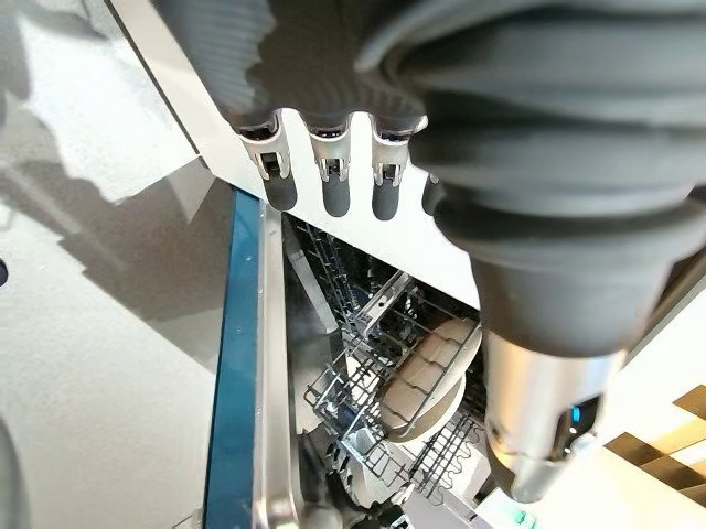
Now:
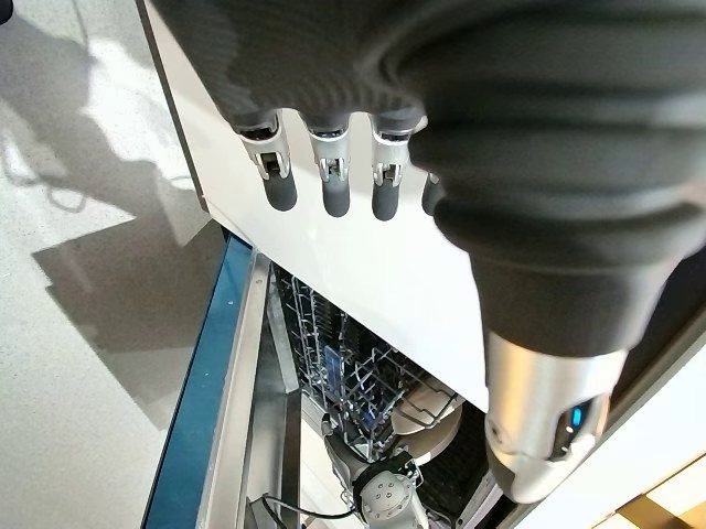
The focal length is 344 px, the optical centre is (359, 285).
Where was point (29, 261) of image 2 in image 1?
[58, 250]
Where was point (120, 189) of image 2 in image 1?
[119, 162]
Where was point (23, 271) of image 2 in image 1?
[56, 261]
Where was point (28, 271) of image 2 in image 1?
[60, 260]
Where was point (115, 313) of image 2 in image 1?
[152, 285]
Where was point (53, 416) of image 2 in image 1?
[126, 383]
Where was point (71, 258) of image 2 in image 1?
[95, 240]
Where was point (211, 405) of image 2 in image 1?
[248, 357]
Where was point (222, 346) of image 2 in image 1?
[248, 302]
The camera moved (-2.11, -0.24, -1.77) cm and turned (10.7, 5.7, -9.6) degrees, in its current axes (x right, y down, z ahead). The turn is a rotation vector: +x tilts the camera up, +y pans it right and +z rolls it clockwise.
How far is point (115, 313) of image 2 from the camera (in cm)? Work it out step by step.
In image 1: (152, 285)
Lens distortion: small
Without the rotation = (152, 285) rotated by (-10.7, -5.7, 9.6) degrees = (98, 311)
Disparity in x = 98 - 115 = -17 px
Pixels from centre = 98 - 359 = -261 px
Depth = (focal length · move right - pixels from centre · move ahead) / disparity = (344 · (-2.11) - (-261) · (-1.77)) / (-17) = (-725.84 - 461.97) / (-17) = -1187.81 / (-17) = 69.9 cm
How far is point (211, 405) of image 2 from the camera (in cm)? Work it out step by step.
In image 1: (248, 357)
Lens distortion: small
Without the rotation = (248, 357) rotated by (-10.7, -5.7, 9.6) degrees = (184, 407)
Disparity in x = 184 - 211 = -27 px
Pixels from centre = 184 - 359 = -175 px
Depth = (focal length · move right - pixels from centre · move ahead) / disparity = (344 · (-2.11) - (-175) · (-1.77)) / (-27) = (-725.84 - 309.75) / (-27) = -1035.59 / (-27) = 38.4 cm
